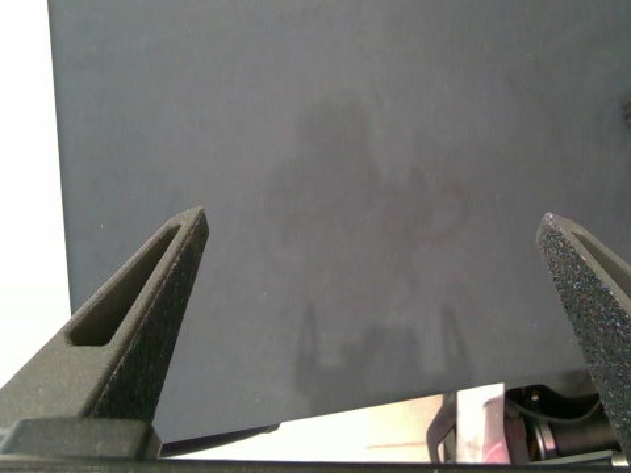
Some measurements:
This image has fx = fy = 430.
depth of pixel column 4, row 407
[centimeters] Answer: 6.7 cm
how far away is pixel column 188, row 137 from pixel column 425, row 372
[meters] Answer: 0.283 m
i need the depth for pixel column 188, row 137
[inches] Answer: 15.1 in
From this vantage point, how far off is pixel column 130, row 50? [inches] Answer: 16.0 in
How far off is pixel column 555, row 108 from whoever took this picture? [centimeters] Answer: 34.6 cm
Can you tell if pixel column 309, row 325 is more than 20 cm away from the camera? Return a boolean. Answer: True
